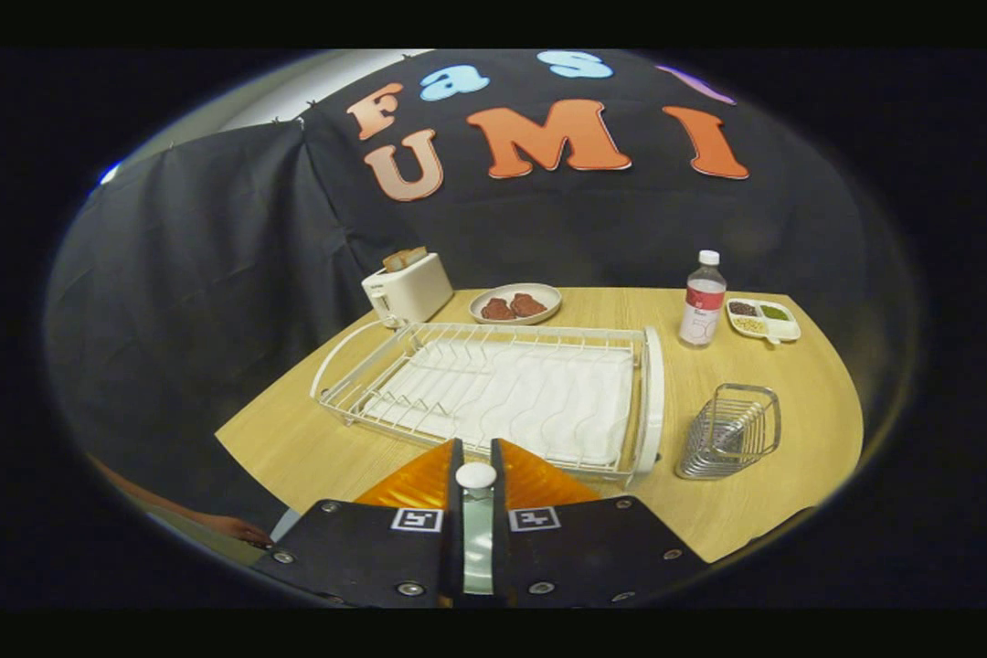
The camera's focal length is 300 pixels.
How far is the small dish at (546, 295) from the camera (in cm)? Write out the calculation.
Physical size ~ 19.6 cm
Opposite edges: (471, 304), (560, 304)
Size in the image = 560 - 471 = 89 px
Distance from the camera = focal length * physical size / size in the image = 300 * 19.6 / 89 = 66.1 cm
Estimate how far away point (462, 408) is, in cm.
39.7
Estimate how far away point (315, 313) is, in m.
0.942
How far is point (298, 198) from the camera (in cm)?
78.3
